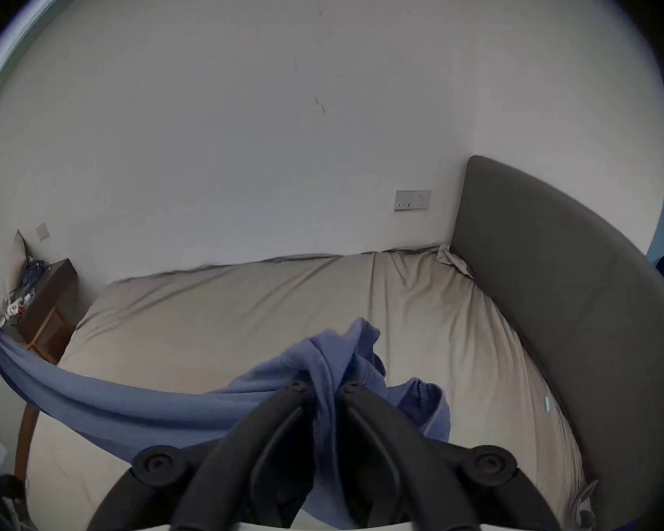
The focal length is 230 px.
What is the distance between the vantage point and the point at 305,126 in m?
0.73

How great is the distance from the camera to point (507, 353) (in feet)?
1.87

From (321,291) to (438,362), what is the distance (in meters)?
0.48

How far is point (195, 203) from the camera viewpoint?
2.638 feet

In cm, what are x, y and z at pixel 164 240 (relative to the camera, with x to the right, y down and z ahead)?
(-76.9, -12.9, 85.9)

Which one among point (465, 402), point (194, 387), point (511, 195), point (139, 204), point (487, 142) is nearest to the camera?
point (465, 402)

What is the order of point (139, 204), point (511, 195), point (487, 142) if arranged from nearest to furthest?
point (511, 195)
point (139, 204)
point (487, 142)

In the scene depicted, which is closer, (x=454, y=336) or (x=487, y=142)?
(x=454, y=336)

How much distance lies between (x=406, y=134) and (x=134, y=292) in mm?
1429

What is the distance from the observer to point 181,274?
0.95 metres

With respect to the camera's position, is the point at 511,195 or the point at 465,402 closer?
the point at 465,402

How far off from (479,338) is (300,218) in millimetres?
823

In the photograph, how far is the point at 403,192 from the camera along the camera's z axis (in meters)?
0.93

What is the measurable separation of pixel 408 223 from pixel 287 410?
1055 mm

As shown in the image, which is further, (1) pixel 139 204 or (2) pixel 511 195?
(1) pixel 139 204

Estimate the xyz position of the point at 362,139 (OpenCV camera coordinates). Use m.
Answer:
(0.120, -0.483, 0.780)

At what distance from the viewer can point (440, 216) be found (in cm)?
102.3

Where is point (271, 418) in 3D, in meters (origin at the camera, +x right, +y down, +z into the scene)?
(-0.021, 0.053, 0.065)

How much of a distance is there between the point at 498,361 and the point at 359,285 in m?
0.58

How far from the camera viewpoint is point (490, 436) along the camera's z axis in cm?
37.5

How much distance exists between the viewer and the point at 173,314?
74.1 centimetres

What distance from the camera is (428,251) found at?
1073mm

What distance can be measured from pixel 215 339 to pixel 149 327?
1.087 ft
